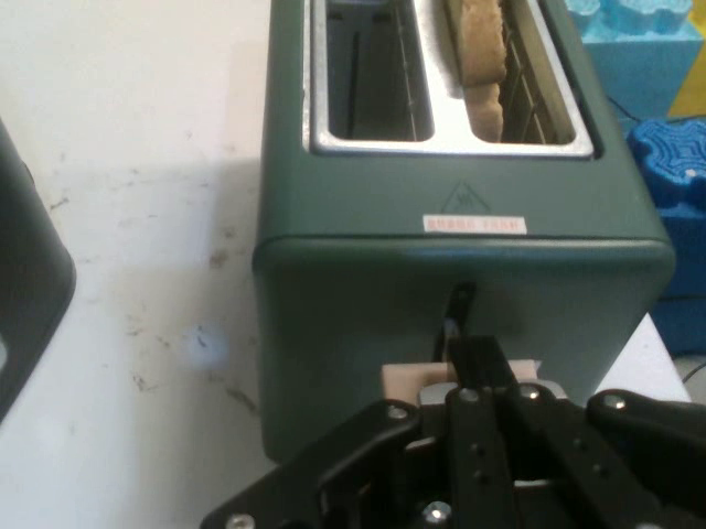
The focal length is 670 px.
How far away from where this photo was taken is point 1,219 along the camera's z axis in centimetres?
28.6

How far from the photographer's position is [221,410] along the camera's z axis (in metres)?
0.32

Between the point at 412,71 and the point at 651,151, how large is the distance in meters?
0.62

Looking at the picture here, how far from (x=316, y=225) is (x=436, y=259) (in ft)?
0.12

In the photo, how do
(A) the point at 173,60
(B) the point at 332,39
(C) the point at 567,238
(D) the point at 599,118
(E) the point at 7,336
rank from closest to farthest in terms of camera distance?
(C) the point at 567,238 → (D) the point at 599,118 → (E) the point at 7,336 → (B) the point at 332,39 → (A) the point at 173,60

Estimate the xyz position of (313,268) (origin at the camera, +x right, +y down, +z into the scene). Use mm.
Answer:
(-11, 1, 190)

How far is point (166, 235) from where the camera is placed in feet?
1.28

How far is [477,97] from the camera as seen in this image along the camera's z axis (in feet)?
0.78

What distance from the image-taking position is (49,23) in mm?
523

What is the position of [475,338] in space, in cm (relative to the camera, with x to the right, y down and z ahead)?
(3.2, 2.0, 17.7)

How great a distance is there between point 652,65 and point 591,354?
94.2 cm

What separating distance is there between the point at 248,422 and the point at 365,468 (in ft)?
0.67

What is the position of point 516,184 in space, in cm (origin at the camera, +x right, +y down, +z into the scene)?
(5.0, -2.5, 20.7)

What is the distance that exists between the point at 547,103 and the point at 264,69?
0.30 meters

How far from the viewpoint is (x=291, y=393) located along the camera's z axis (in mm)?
245

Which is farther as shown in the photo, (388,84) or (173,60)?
(173,60)

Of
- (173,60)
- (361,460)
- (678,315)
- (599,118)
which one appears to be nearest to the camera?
(361,460)

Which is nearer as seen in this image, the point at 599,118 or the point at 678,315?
the point at 599,118

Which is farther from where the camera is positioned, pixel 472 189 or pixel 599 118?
pixel 599 118

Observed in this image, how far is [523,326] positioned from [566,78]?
97 millimetres

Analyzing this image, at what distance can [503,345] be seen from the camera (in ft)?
0.73

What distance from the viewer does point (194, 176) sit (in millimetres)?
425

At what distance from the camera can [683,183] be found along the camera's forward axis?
0.75m
